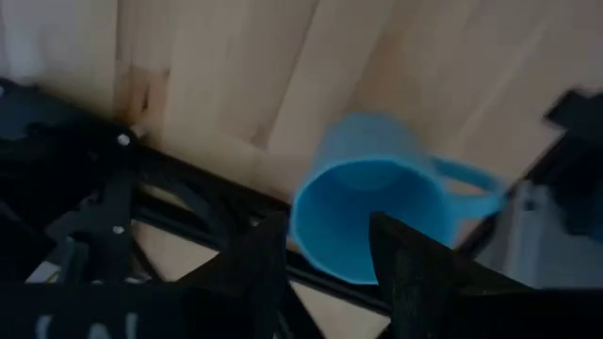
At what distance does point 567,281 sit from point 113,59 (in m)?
0.386

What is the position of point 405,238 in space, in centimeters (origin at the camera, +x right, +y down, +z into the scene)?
(2.7, 1.8, 8.1)

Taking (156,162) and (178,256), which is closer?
(156,162)

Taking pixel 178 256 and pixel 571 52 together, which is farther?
pixel 178 256

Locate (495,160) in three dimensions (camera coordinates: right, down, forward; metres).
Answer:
(0.152, -0.009, 0.241)

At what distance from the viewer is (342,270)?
18.9 centimetres

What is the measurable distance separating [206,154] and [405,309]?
23.5 cm

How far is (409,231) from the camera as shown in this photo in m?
0.086

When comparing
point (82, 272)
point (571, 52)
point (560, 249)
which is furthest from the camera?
point (82, 272)

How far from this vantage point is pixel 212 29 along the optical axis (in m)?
0.223

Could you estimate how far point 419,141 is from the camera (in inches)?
9.59

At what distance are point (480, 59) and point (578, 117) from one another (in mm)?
84

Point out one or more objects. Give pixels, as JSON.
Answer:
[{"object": "light blue mug", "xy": [367, 212]}]

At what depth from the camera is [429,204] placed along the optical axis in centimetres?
19.9

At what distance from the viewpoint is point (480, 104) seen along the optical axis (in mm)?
222

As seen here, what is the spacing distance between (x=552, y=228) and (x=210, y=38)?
0.973 feet

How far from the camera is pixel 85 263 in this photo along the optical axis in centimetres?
31.6

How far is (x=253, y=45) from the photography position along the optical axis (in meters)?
0.225
